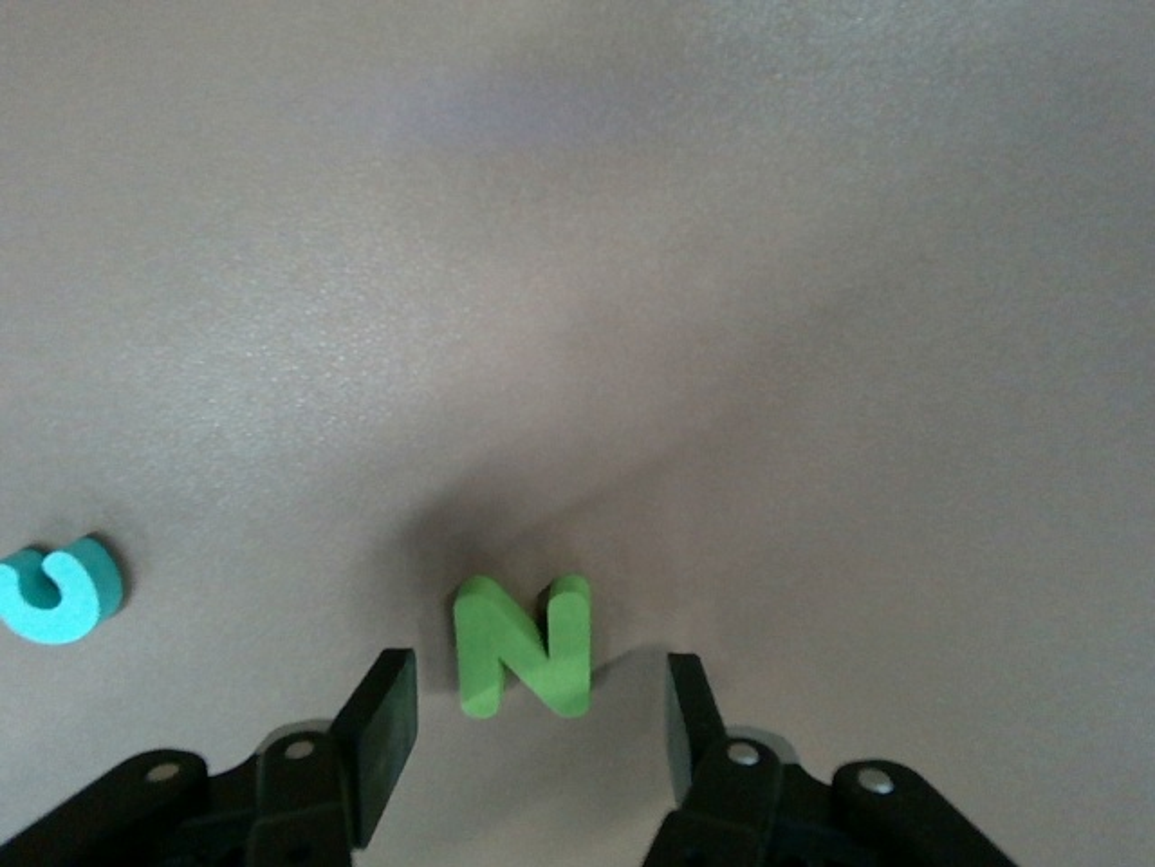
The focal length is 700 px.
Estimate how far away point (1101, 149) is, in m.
0.134
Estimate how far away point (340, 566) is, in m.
0.158
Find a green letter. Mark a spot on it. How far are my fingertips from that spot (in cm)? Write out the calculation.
Where the fingertips would meet: at (539, 706), depth: about 16.4 cm
Green letter: at (498, 636), depth: about 15.5 cm
Ahead = object depth - fingertip depth = 15.5 - 16.4 = -0.9 cm
Right of the fingertips: about -0.8 cm
Down from the fingertips: about -1.9 cm
Total distance = sqrt(ahead^2 + right^2 + down^2) = sqrt((-0.9)^2 + (-0.8)^2 + (-1.9)^2) = 2.2 cm
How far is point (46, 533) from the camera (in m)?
0.156
